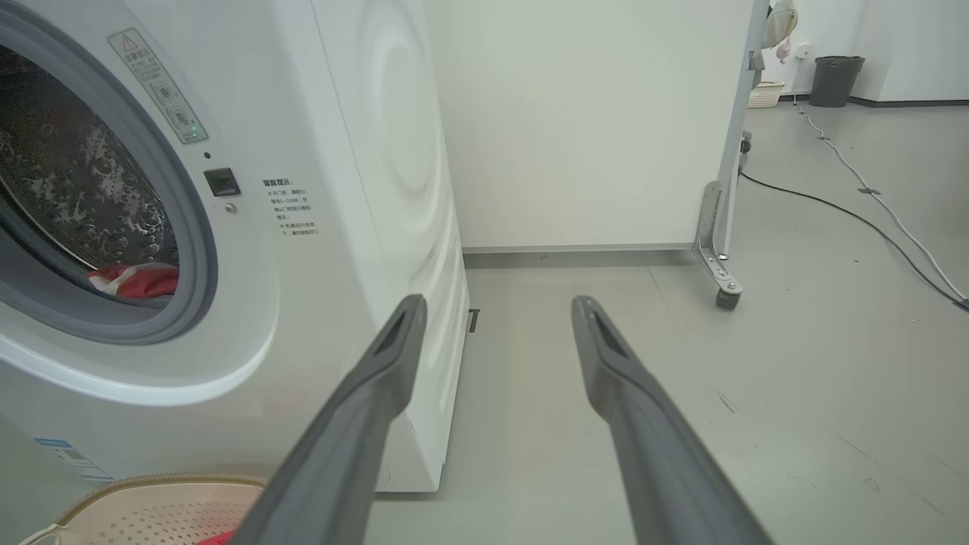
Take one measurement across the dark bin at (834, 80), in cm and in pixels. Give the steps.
Real size ≈ 22.5 cm
Edges: (814, 77), (854, 84)
Size in the image = √((854 − 814)² + (84 − 77)²) = 41 px
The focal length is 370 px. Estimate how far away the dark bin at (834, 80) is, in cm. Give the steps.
Distance from the camera = focal length × real size / size in the image = 370 × 22.5 / 41 = 203.0 cm
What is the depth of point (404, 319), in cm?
9.2
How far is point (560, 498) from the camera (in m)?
0.49
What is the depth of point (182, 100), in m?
0.25
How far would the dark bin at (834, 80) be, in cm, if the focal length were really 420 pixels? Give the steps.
Distance from the camera = focal length × real size / size in the image = 420 × 22.5 / 41 = 230.5 cm
